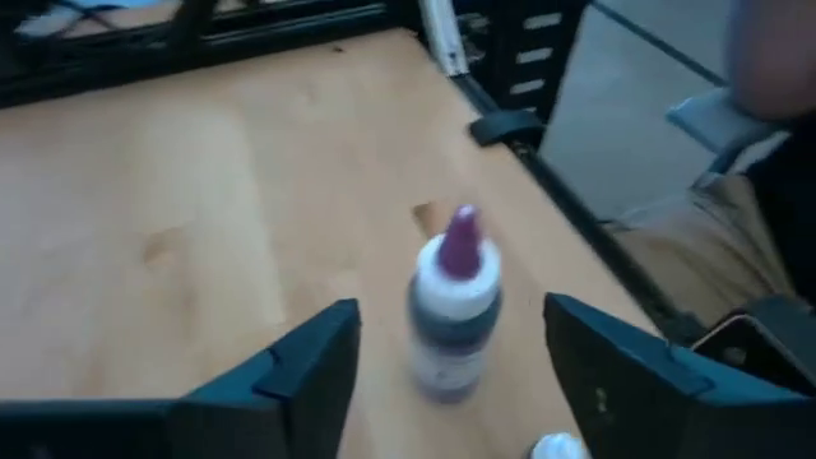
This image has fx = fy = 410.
how far is the purple bottle located at (454, 291) in front of gripper along the direction its pointing
(Unit: meters)
Answer:
Close to 0.024 m.
